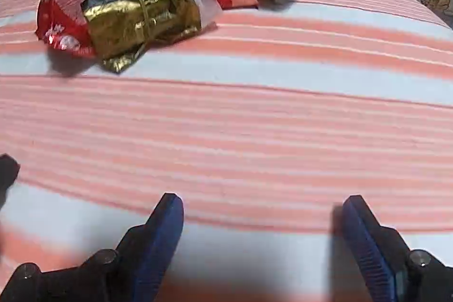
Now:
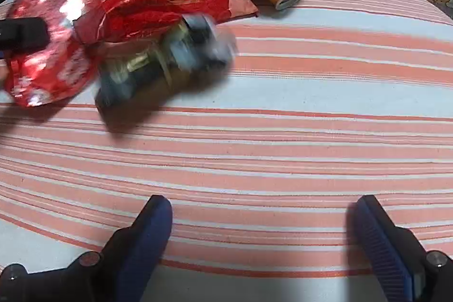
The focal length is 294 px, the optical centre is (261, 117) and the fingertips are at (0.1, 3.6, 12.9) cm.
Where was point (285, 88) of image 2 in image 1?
[280, 69]
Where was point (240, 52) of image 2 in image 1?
[240, 37]
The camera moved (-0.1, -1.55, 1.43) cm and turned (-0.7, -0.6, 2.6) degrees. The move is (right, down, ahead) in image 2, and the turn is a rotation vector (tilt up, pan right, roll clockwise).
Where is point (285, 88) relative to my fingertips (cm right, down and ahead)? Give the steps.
In image 1: (280, 69)
Lens distortion: small
Corrected for the turn = (280, 69) rotated by (0.7, 0.6, -2.6) degrees = (281, 64)
Shift in y = 64 - 88 = -24 px
Pixels from centre = 64 - 117 = -53 px
Depth = (focal length * move down - pixels from centre * move ahead) / shift = (294 * (-1.55) - (-53) * 1.43) / (-24) = (-455.7 - (-75.79)) / (-24) = -379.91 / (-24) = 15.8 cm
Right of the camera = (x - centre x) * depth / focal length = (285 - 261) * 15.8 / 294 = 1.3 cm
Down from the camera = (y - centre y) * depth / focal length = (88 - 117) * 15.8 / 294 = -1.6 cm
Offset = (right, down, depth) - fingertips = (1.3, -1.6, 15.8) - (0.1, 3.6, 12.9) = (1.2, -5.2, 2.9) cm
Between the fingers? no
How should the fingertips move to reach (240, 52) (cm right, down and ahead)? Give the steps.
In image 1: (240, 37)
Lens distortion: small
Corrected for the turn = (240, 37) rotated by (0.7, 0.6, -2.6) degrees = (239, 34)
Shift in y = 34 - 52 = -18 px
Pixels from centre = 34 - 117 = -83 px
Depth = (focal length * move down - pixels from centre * move ahead) / shift = (294 * (-1.55) - (-83) * 1.43) / (-18) = (-455.7 - (-118.69)) / (-18) = -337.01 / (-18) = 18.7 cm
Right of the camera = (x - centre x) * depth / focal length = (240 - 261) * 18.7 / 294 = -1.3 cm
Down from the camera = (y - centre y) * depth / focal length = (52 - 117) * 18.7 / 294 = -4.1 cm
Offset = (right, down, depth) - fingertips = (-1.3, -4.1, 18.7) - (0.1, 3.6, 12.9) = (-1.4, -7.7, 5.8) cm
Between the fingers? no
